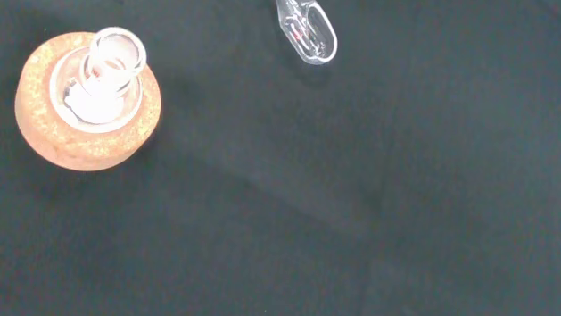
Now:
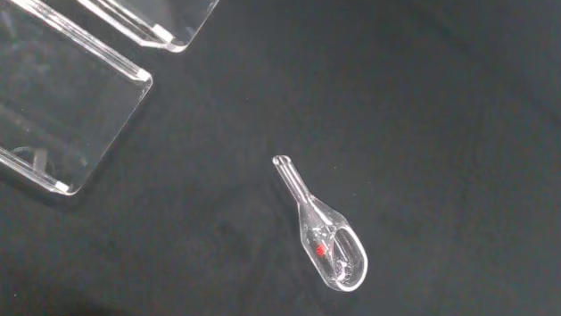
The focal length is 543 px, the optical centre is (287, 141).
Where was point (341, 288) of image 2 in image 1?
[315, 61]
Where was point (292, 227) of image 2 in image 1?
[271, 13]
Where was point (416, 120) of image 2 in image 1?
out of view
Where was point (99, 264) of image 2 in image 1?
[109, 18]
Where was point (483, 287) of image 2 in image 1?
[439, 82]
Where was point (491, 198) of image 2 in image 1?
[443, 14]
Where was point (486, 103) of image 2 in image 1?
out of view
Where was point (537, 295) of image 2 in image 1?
[486, 93]
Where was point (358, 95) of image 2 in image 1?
out of view
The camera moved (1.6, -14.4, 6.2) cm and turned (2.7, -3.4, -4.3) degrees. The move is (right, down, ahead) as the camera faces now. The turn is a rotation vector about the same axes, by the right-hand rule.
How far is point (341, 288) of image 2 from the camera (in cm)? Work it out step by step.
Match in image 1: (315, 61)
Lens distortion: small
Corrected for the turn = (315, 61) rotated by (-2.7, 3.4, 4.3) degrees = (352, 90)
Shift in y = 90 − 288 = -198 px
Pixels from centre = 90 − 141 = -51 px
Depth = (focal length × move down − pixels from centre × move ahead) / shift = (543 × (-14.4) − (-51) × 6.2) / (-198) = (-7819.2 − (-316.2)) / (-198) = -7503 / (-198) = 37.9 cm
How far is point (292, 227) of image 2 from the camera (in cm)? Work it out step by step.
Match in image 1: (271, 13)
Lens distortion: small
Corrected for the turn = (271, 13) rotated by (-2.7, 3.4, 4.3) degrees = (312, 40)
Shift in y = 40 − 227 = -187 px
Pixels from centre = 40 − 141 = -101 px
Depth = (focal length × move down − pixels from centre × move ahead) / shift = (543 × (-14.4) − (-101) × 6.2) / (-187) = (-7819.2 − (-626.2)) / (-187) = -7193 / (-187) = 38.5 cm
